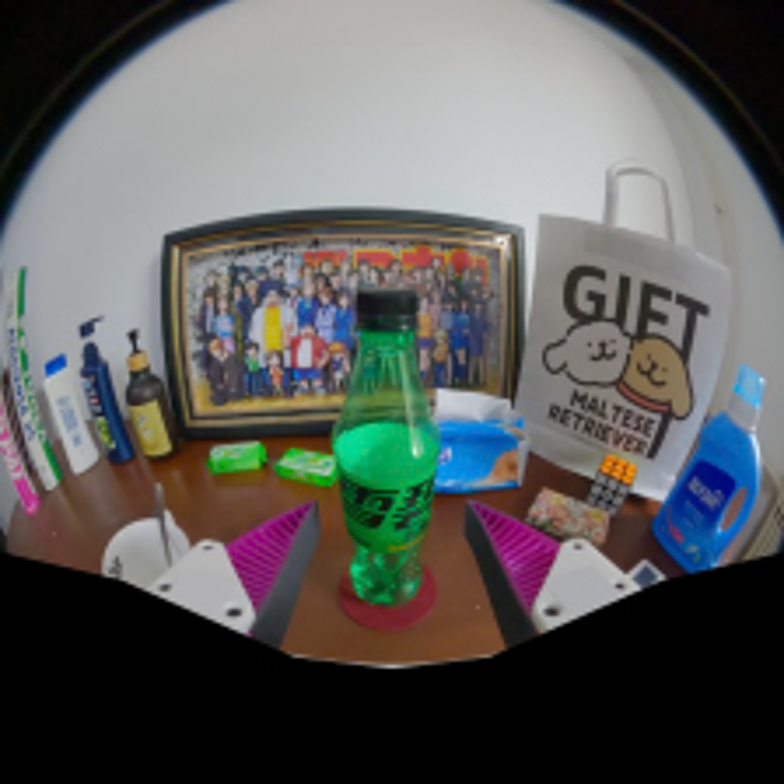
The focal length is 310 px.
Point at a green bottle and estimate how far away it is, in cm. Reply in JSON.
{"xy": [386, 435], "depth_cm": 14.7}
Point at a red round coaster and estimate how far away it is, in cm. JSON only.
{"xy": [372, 617], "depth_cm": 20.8}
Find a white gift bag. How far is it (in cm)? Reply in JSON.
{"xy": [624, 341], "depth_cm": 30.2}
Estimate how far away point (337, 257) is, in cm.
44.0
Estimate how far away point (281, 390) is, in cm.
46.3
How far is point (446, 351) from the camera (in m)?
0.505
